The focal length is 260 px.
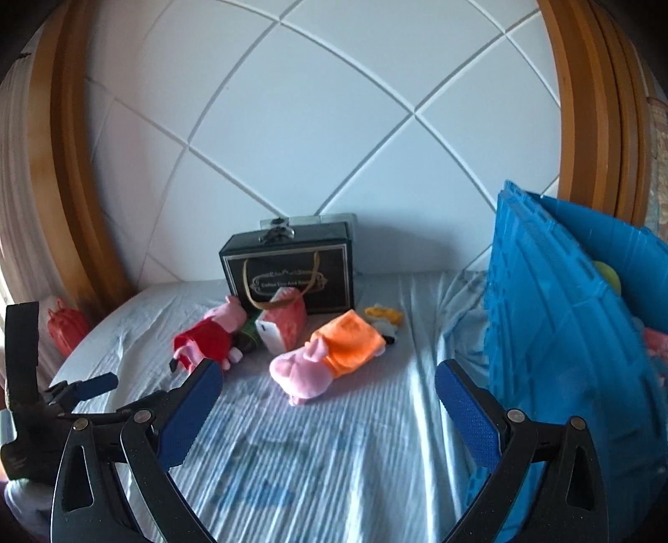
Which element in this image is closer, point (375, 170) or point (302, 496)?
point (302, 496)

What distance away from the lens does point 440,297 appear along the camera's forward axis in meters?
0.57

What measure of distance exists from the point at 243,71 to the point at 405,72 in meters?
0.39

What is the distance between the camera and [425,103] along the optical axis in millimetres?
460

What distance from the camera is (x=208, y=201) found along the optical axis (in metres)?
0.64

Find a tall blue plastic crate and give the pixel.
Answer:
(576, 334)

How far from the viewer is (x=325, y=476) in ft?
0.91

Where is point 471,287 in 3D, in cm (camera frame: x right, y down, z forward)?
(36.3, 0.6, 58.7)

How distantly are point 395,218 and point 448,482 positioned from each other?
576 mm

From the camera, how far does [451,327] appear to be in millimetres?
446

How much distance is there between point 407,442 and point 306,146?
0.62 m

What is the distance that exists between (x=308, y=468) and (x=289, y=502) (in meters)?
0.06

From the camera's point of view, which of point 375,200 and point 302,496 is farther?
point 375,200

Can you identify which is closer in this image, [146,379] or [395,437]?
[395,437]

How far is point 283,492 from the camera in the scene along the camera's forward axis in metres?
0.26

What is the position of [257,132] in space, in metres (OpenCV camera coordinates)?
(-0.174, -0.372, 0.533)

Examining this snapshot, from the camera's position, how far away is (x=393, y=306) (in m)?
0.57

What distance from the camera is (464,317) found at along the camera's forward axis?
491 mm
